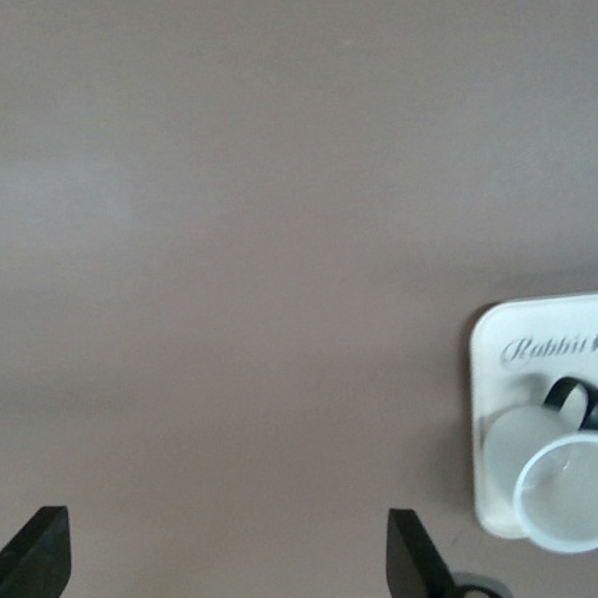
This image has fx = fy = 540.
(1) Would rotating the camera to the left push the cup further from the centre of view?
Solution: yes
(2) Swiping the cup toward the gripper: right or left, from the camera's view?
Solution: left
